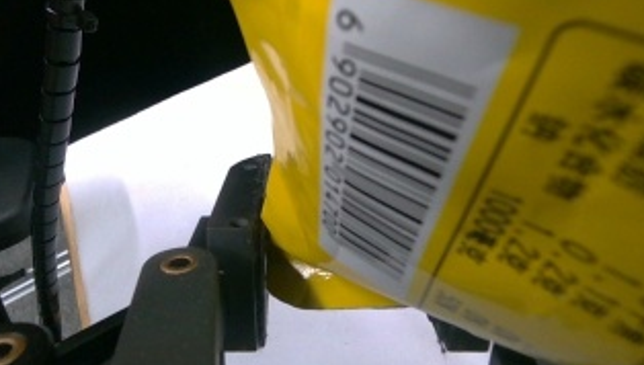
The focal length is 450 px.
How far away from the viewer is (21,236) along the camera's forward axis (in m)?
0.213

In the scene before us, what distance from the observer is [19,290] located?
1085 millimetres

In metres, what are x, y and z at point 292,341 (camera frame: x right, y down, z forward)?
(-0.014, 0.074, 0.208)

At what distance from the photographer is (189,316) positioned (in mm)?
62

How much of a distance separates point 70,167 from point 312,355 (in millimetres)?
238

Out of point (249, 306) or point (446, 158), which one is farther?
point (249, 306)

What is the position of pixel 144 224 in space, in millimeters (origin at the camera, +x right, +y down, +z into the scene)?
(-110, 26, 273)

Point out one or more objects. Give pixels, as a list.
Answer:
- bag (503, 130)

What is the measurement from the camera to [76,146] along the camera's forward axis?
1.116 ft

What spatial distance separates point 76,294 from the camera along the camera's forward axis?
0.812ft

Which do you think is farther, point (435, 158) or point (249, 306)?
point (249, 306)

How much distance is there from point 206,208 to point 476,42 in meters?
0.251

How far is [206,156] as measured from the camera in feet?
1.004

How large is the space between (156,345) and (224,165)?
246mm

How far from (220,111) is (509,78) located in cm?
31.7

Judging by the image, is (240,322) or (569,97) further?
(240,322)

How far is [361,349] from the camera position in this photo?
0.658 feet

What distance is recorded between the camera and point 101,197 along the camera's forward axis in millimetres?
296
